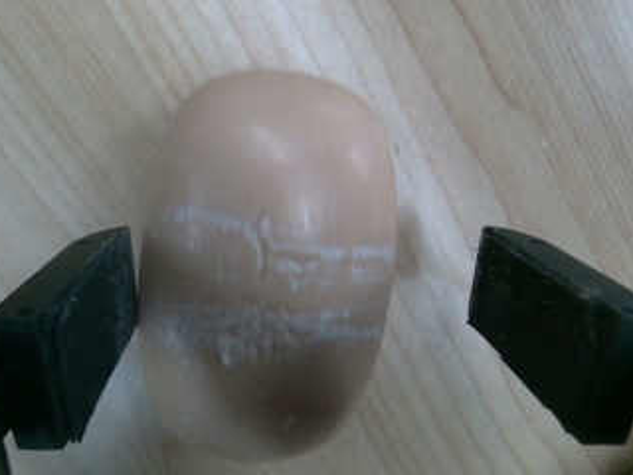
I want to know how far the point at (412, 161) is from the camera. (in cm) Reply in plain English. The point at (412, 161) is at a depth of 11.7 centimeters.
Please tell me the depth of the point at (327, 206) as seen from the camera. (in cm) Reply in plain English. The point at (327, 206) appears at a camera distance of 8.1 centimeters.
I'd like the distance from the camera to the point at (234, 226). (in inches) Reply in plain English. The camera sees the point at (234, 226) at a depth of 3.1 inches.
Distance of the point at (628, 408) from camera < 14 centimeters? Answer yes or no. Yes
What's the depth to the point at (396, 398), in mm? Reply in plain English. The point at (396, 398) appears at a camera distance of 126 millimeters.
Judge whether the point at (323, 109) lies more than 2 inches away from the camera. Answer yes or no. Yes
